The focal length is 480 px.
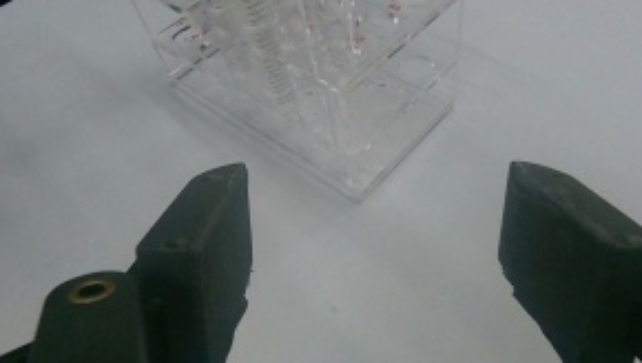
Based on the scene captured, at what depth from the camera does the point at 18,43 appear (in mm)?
356

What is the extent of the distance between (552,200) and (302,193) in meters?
0.16

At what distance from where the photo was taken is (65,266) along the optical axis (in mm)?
233

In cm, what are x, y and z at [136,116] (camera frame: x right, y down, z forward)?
(-10.9, -3.8, 29.1)

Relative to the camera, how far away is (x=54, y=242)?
0.24 m

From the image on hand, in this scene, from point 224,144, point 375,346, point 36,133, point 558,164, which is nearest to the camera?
point 375,346

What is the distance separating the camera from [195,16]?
8.99 inches

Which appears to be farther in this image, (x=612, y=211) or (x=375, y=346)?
(x=375, y=346)

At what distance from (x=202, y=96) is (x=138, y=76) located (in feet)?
0.17

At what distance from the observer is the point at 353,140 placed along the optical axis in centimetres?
21.5

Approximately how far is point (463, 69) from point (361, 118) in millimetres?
94

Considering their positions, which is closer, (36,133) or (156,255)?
(156,255)

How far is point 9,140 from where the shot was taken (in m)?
0.29

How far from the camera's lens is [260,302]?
20.7 cm

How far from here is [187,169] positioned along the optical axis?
260 millimetres

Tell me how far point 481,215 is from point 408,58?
0.10m

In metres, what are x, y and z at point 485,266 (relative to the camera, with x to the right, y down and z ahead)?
(0.071, 0.037, 0.202)

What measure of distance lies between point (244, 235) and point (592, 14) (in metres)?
0.29

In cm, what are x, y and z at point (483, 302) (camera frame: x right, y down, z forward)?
(6.7, 5.0, 19.3)

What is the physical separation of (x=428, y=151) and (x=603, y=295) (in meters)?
0.18

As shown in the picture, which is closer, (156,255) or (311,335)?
(156,255)

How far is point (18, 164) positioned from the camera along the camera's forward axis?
27.9cm

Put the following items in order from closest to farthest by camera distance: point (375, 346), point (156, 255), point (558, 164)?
point (156, 255), point (375, 346), point (558, 164)
